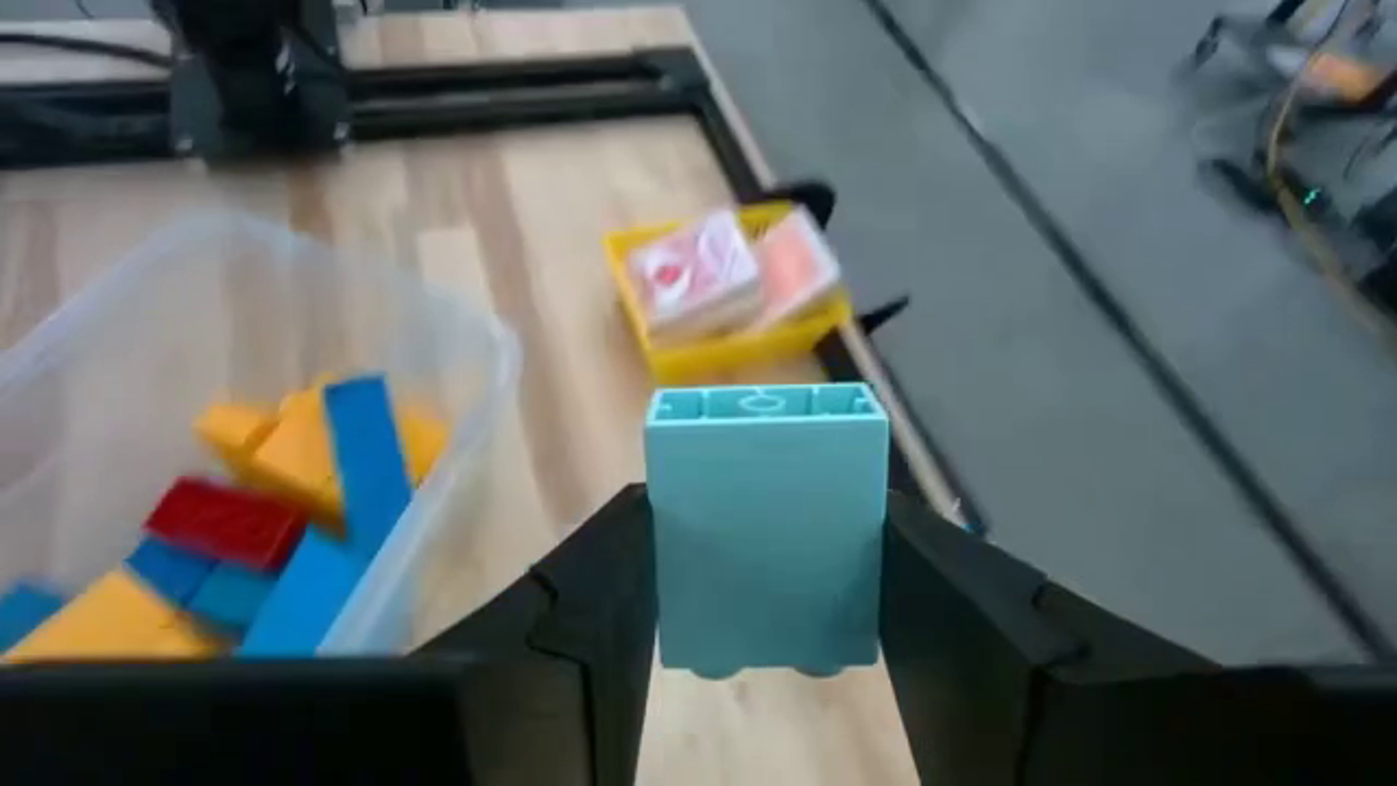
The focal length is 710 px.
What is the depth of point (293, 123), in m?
0.552
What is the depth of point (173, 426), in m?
0.435
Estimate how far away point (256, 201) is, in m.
0.536
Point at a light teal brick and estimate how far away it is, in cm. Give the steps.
Location: (767, 520)
Opposite edges: (766, 384), (771, 666)
Apparent size = √((771 - 766)² + (666 - 384)²) = 282 px
Physical size ≈ 4.1 cm
Depth = focal length × physical size / apparent size = 710 × 4.1 / 282 = 10.3 cm
